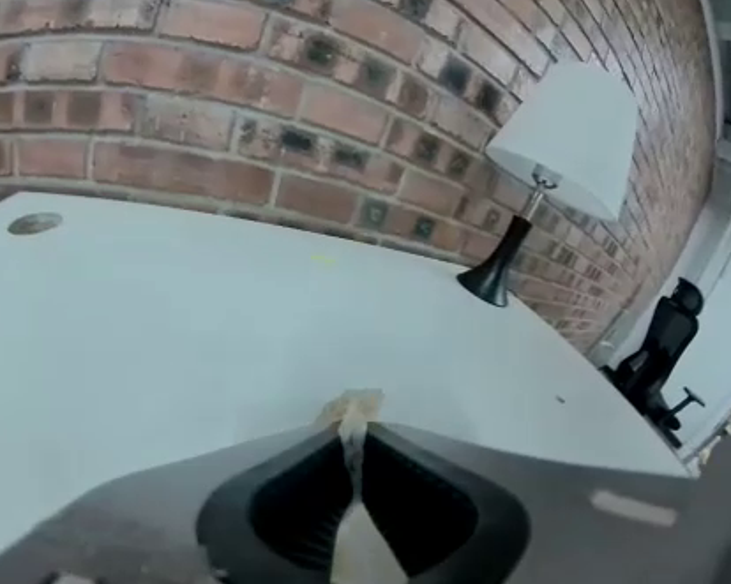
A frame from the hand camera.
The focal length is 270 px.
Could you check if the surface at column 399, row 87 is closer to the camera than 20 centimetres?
no
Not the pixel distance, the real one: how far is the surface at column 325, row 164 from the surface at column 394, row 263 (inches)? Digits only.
6.7
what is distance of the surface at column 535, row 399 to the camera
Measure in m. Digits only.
0.225
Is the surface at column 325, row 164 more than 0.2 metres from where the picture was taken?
yes
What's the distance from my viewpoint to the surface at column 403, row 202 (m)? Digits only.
0.414
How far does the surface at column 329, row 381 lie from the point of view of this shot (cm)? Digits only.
16.1
